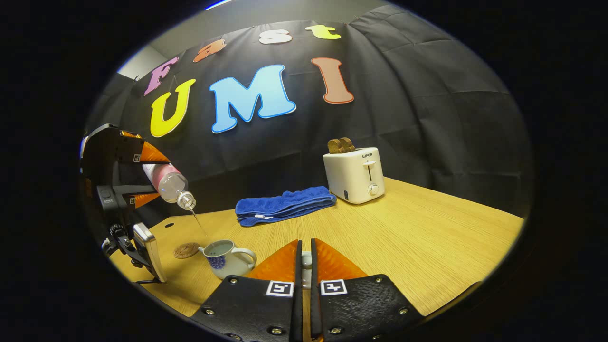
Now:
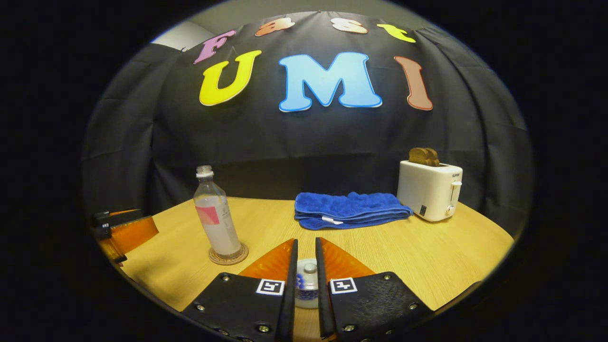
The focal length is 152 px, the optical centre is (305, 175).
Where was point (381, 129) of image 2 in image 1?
[300, 131]
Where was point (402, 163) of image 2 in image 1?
[324, 156]
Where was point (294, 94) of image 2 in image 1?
[222, 116]
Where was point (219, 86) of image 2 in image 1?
[164, 118]
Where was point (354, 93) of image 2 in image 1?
[270, 105]
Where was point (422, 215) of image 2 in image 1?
[347, 199]
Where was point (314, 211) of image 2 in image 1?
[248, 211]
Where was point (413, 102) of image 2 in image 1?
[330, 99]
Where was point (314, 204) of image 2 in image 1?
[251, 206]
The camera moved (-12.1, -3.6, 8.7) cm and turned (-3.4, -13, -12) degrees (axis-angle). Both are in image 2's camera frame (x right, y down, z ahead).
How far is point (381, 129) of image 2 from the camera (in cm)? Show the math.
Same point in image 1: (300, 131)
Lens distortion: too large to triangulate
Depth ≈ 49.2 cm
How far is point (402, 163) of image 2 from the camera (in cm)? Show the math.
Same point in image 1: (324, 156)
Lens distortion: too large to triangulate
Depth ≈ 46.5 cm
